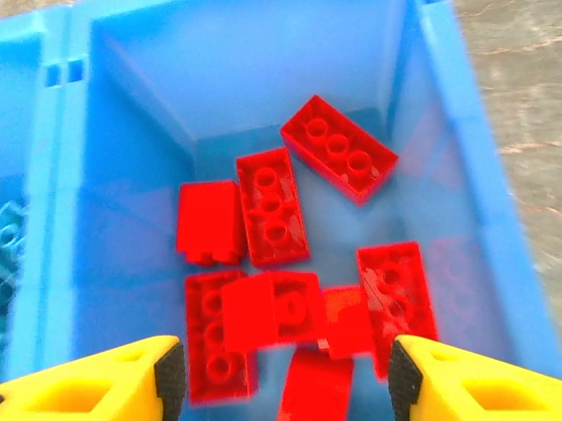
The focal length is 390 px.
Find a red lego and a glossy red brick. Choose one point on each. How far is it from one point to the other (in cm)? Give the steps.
Red lego: at (320, 134), depth ≈ 23.3 cm
Glossy red brick: at (392, 268), depth ≈ 19.7 cm
Difference across the image ≈ 8.1 cm
Depth difference = 23.3 - 19.7 = 3.6 cm
Total distance = √(difference across the image² + depth difference²) = √(8.1² + 3.6²) = 8.9 cm
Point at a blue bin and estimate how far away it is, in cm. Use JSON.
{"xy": [175, 78], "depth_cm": 20.7}
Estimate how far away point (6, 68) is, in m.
0.187
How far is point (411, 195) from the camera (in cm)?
19.9
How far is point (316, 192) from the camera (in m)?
0.239
